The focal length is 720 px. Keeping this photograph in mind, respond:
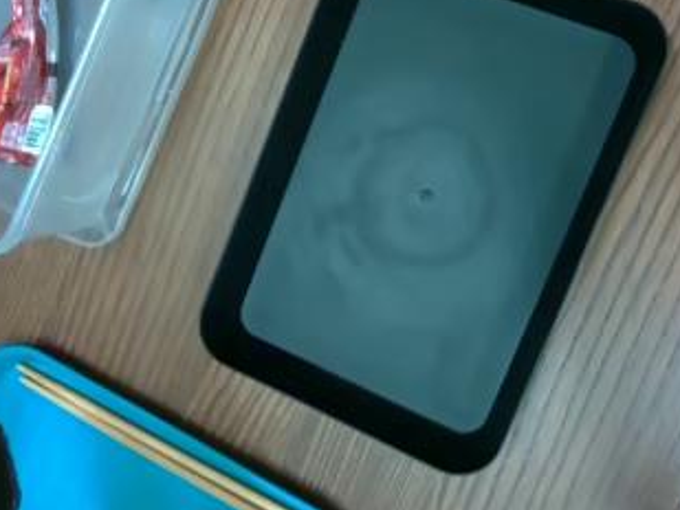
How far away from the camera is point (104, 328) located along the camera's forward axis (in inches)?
19.35

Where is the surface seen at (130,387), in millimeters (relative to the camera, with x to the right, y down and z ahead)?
(-140, 89, 490)

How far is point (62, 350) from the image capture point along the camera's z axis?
0.501 meters

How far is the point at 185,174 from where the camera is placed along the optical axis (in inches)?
18.41

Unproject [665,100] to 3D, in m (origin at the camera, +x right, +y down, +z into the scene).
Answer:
(0.183, -0.087, 0.391)

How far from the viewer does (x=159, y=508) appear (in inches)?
19.21

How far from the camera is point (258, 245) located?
1.490 ft

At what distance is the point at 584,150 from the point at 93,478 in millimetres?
385

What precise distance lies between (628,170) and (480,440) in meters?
0.180

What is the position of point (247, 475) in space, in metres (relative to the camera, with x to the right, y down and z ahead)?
(-0.058, 0.139, 0.463)

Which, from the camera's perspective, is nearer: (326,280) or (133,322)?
(326,280)

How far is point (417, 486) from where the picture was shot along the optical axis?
0.446 metres

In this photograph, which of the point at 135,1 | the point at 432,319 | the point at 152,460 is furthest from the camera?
the point at 152,460

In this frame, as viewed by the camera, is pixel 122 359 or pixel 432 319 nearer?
pixel 432 319

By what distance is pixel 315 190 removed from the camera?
0.443 m

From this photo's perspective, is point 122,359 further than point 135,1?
Yes

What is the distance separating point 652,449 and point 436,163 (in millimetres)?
204

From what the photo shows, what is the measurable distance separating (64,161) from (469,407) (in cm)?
27.3

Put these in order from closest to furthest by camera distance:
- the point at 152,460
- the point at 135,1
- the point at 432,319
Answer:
the point at 135,1 < the point at 432,319 < the point at 152,460

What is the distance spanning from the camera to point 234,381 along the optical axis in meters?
0.471

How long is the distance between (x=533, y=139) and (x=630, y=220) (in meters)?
0.071

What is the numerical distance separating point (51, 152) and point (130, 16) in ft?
0.296

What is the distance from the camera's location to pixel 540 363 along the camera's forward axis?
0.422 meters
